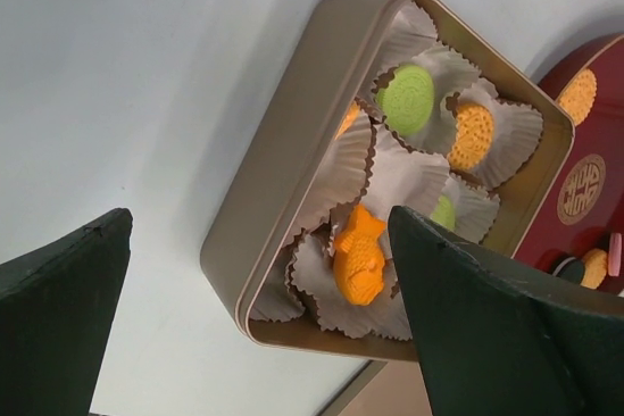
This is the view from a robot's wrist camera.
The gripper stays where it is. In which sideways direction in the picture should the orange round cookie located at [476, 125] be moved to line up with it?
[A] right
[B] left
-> [B] left
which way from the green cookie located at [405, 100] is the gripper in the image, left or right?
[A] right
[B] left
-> [B] left
